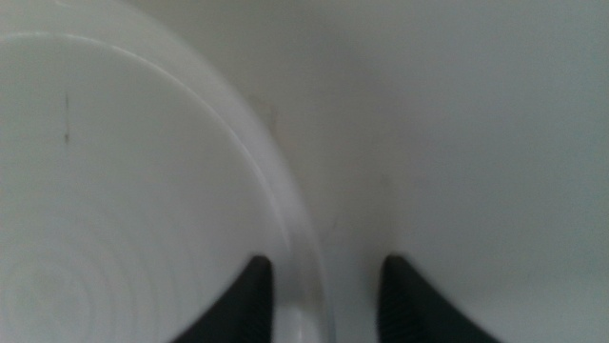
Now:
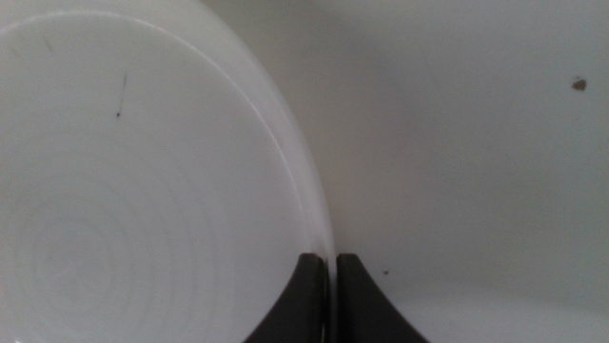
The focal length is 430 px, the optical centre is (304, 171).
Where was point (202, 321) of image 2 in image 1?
out of view
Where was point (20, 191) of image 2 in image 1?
out of view
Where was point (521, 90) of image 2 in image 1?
out of view
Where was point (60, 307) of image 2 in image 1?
out of view
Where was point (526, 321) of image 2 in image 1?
out of view
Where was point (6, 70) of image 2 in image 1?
out of view
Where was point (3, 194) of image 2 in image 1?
out of view
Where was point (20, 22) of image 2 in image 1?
out of view
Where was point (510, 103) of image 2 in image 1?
out of view
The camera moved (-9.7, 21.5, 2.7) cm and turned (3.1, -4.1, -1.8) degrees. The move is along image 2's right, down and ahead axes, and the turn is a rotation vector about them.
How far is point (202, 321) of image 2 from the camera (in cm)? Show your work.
In image 1: out of view, so can't triangulate
Estimated depth ≈ 13.8 cm
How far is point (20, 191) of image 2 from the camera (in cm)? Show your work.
In image 1: out of view, so can't triangulate
Estimated depth ≈ 14.8 cm
